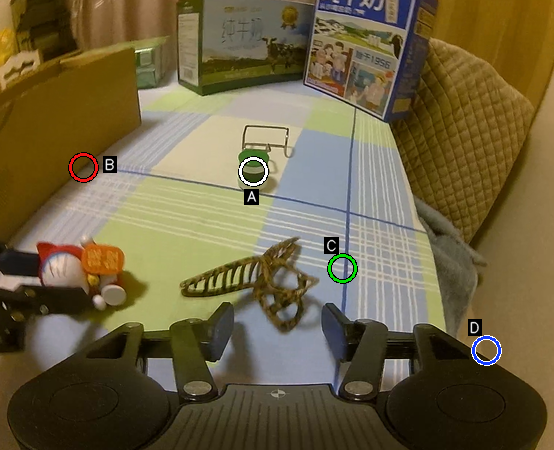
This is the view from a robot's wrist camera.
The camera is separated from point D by 54.2 cm.
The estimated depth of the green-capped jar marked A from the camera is 26.2 cm.
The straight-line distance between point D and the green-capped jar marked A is 77.9 cm.
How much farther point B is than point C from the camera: 7.3 cm.
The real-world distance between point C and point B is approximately 33.5 cm.
